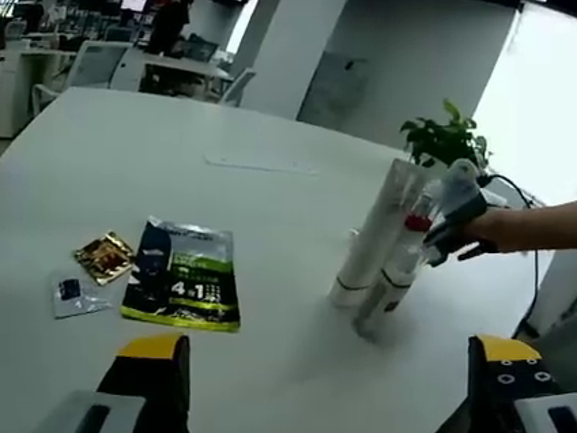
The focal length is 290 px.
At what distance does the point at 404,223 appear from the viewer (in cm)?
29.1

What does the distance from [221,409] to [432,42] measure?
3434mm

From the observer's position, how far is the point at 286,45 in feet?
8.683

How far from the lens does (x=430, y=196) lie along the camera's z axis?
11.32 inches

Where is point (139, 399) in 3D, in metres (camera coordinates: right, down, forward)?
(-0.046, 0.053, 0.064)

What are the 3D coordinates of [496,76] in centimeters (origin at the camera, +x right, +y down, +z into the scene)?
(188.4, -131.7, 192.8)

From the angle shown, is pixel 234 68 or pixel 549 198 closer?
pixel 549 198

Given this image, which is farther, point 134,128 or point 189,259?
point 134,128

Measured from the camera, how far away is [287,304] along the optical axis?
1.025 feet

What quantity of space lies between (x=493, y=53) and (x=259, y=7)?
2580mm

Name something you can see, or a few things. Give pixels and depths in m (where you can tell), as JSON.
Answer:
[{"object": "slimmer bottle", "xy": [391, 278], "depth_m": 0.261}, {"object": "tall white tube", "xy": [374, 234], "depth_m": 0.281}, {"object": "gold packet", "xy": [104, 256], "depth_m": 0.269}, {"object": "potted plant", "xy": [445, 138], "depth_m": 0.946}, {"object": "small clear packet", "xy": [74, 292]}]

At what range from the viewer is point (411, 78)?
2693 mm

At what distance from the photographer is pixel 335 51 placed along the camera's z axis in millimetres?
3677

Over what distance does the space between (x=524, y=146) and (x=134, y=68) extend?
3.273 m

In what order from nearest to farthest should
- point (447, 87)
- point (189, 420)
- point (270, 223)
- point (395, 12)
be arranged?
point (189, 420) → point (270, 223) → point (447, 87) → point (395, 12)

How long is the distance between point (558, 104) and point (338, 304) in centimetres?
263.5

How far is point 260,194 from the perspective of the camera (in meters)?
0.522

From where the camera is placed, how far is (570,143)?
4.600 feet
